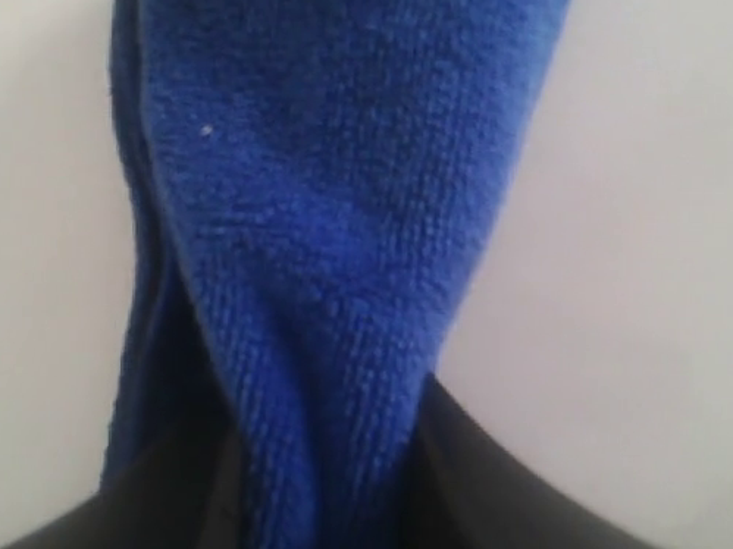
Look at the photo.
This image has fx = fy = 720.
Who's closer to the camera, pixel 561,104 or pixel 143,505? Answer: pixel 143,505
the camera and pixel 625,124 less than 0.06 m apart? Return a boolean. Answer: false
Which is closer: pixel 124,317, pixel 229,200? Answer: pixel 229,200
